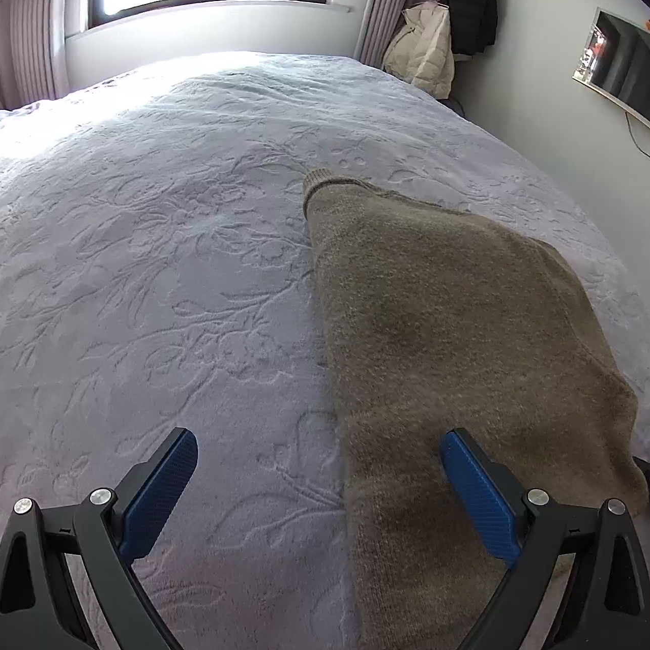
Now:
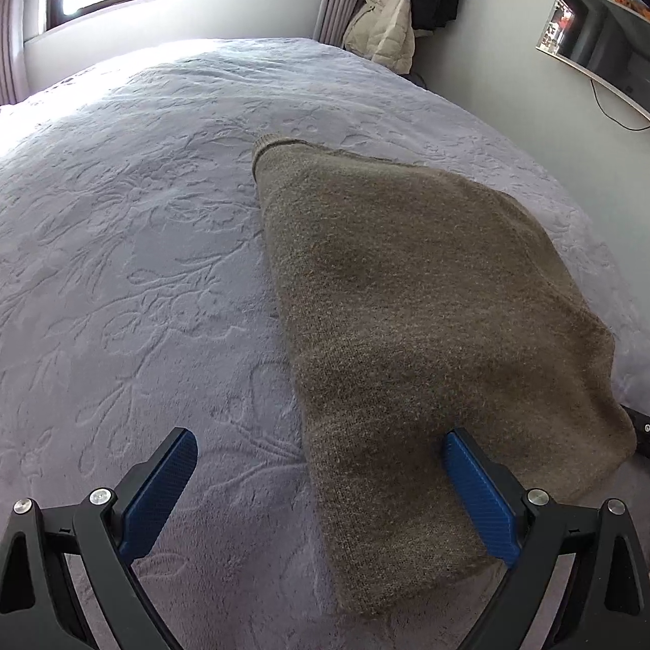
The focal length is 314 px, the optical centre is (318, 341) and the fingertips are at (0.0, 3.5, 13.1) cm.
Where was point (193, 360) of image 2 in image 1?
[240, 404]
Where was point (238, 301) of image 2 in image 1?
[286, 346]
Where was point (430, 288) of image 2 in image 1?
[476, 355]
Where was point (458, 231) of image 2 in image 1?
[504, 292]
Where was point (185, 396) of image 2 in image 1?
[231, 439]
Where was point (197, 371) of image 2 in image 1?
[244, 414]
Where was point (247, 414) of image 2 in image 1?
[293, 462]
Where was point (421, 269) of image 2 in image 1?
[469, 334]
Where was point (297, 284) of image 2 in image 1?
[352, 344]
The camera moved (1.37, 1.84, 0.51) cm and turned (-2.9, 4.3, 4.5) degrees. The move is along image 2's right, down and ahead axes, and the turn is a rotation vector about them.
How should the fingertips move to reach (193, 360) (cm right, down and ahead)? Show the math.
Same point in image 1: (240, 404)
Lens distortion: small
With the camera's turn undone = (240, 404) rotated by (2.9, -4.3, -4.5) degrees = (220, 396)
Disparity in y = 396 − 360 = 36 px
Pixels from centre = 396 − 341 = 55 px
Depth = (focal length × move down − pixels from centre × move ahead) / disparity = (314 × 1.84 − 55 × 0.51) / 36 = (577.76 − 28.05) / 36 = 549.71 / 36 = 15.3 cm
Right of the camera ≈ -6.5 cm
Down from the camera ≈ 1.0 cm
Offset = (right, down, depth) − fingertips = (-6.5, 1.0, 15.3) − (0.0, 3.5, 13.1) = (-6.5, -2.5, 2.2) cm
Would closing now pinch that exact spot? no
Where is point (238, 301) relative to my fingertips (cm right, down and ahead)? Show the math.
Same point in image 1: (286, 346)
Lens distortion: small
With the camera's turn undone = (286, 346) rotated by (2.9, -4.3, -4.5) degrees = (262, 334)
Disparity in y = 334 − 301 = 33 px
Pixels from centre = 334 − 341 = -7 px
Depth = (focal length × move down − pixels from centre × move ahead) / disparity = (314 × 1.84 − (-7) × 0.51) / 33 = (577.76 − (-3.57)) / 33 = 581.33 / 33 = 17.6 cm
Right of the camera = (x − centre x) × depth / focal length = (238 − 318) × 17.6 / 314 = -4.5 cm
Down from the camera = (y − centre y) × depth / focal length = (301 − 341) × 17.6 / 314 = -2.2 cm
Offset = (right, down, depth) − fingertips = (-4.5, -2.2, 17.6) − (0.0, 3.5, 13.1) = (-4.5, -5.7, 4.5) cm
Would closing now pinch that exact spot? no
